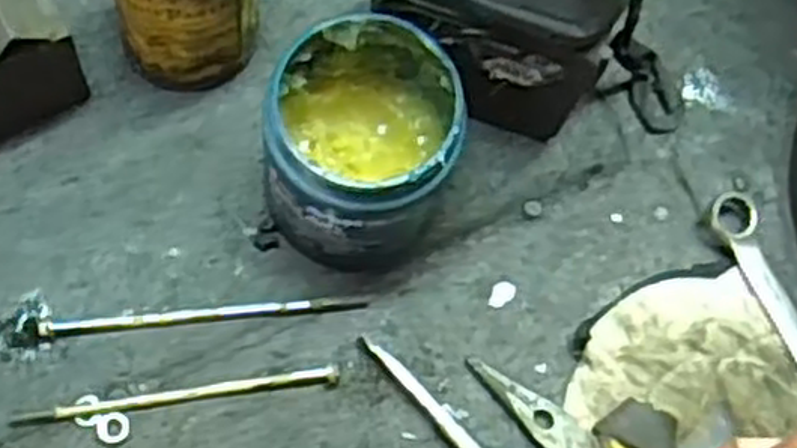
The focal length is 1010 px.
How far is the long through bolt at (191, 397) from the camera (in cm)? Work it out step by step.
Opposite edges: (10, 424), (338, 372)
True size ≈ 16.8 cm
Size in the image = √((338 − 10)² + (424 − 372)²) = 332 px
Depth = focal length × true size ÷ size in the image = 1010 × 16.8 ÷ 332 = 51.1 cm
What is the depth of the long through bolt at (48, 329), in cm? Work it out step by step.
Opposite edges: (19, 307), (366, 307)
True size ≈ 17.9 cm
Size in the image = 366 − 19 = 347 px
Depth = focal length × true size ÷ size in the image = 1010 × 17.9 ÷ 347 = 52.1 cm
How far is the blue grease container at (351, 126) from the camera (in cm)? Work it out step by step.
Opposite edges: (366, 11), (366, 270)
True size ≈ 12.6 cm
Size in the image = 270 − 11 = 259 px
Depth = focal length × true size ÷ size in the image = 1010 × 12.6 ÷ 259 = 49.1 cm
